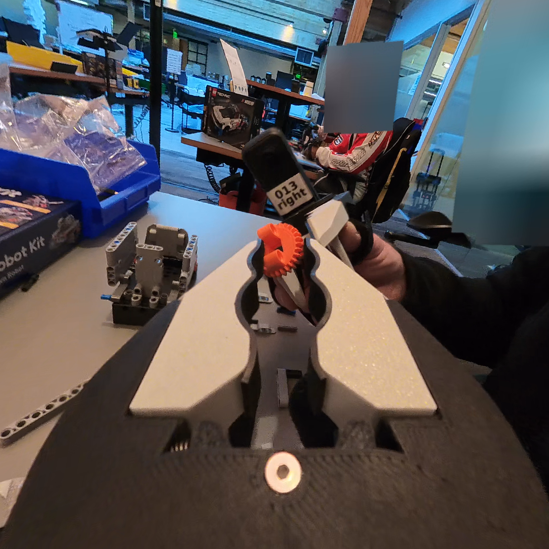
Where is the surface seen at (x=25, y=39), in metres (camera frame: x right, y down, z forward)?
(-2.297, -2.180, 2.744)

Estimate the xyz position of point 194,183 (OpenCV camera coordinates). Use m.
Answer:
(-0.832, -0.960, 3.048)

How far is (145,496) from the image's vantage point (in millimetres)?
47

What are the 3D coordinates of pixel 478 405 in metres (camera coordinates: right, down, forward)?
(0.045, 0.029, 0.062)

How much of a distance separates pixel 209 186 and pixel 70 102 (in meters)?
2.720

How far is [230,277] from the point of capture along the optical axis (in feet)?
0.345

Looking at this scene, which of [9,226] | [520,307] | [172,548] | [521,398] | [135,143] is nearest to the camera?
[172,548]

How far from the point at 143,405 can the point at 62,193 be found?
0.414 m

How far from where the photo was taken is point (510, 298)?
33.0 centimetres

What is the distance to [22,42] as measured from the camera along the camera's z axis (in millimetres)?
2686

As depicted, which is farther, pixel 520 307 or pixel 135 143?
pixel 135 143

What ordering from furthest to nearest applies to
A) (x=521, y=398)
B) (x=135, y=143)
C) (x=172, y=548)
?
(x=135, y=143)
(x=521, y=398)
(x=172, y=548)

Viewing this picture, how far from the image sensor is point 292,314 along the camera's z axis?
14.36 inches

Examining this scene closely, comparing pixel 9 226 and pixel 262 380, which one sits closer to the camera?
pixel 262 380

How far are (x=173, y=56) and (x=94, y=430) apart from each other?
6049 mm

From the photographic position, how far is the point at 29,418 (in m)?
0.200

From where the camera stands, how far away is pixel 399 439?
0.186ft

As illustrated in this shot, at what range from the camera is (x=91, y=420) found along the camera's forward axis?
0.063m

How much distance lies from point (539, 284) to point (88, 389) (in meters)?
0.413

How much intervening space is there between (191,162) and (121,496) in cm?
411.5

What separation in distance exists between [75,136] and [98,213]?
166 mm

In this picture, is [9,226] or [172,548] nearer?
[172,548]

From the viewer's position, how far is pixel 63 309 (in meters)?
0.297
